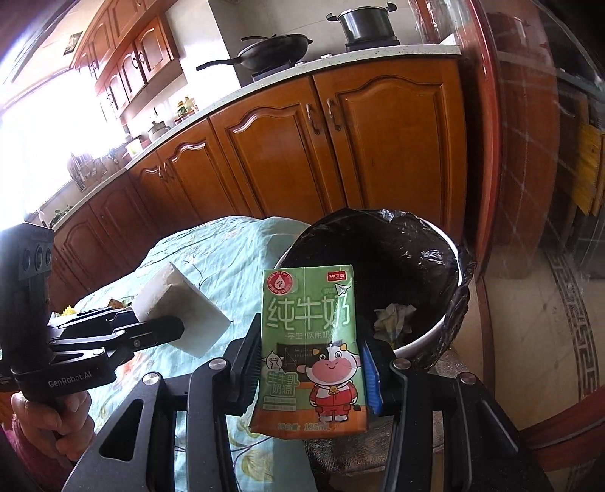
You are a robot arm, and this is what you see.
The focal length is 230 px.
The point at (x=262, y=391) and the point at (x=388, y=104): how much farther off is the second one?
471mm.

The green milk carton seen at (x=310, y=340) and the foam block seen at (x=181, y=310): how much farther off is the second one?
46mm.

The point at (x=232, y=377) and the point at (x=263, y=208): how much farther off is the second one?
946mm.

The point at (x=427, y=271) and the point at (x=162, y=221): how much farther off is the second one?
1102mm.

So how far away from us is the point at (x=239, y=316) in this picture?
264mm.

